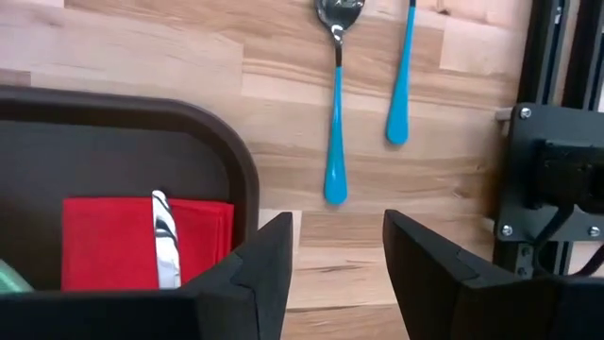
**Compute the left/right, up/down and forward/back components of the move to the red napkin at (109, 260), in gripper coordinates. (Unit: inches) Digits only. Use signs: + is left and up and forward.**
+6.0, -3.2, +3.4

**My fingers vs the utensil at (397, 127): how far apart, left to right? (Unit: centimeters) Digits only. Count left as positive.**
-6.6

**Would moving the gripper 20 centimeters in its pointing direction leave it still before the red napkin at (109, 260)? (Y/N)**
N

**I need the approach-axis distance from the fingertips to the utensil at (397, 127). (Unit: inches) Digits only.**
6.4

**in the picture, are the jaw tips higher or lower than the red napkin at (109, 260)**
higher

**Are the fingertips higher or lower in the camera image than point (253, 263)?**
higher

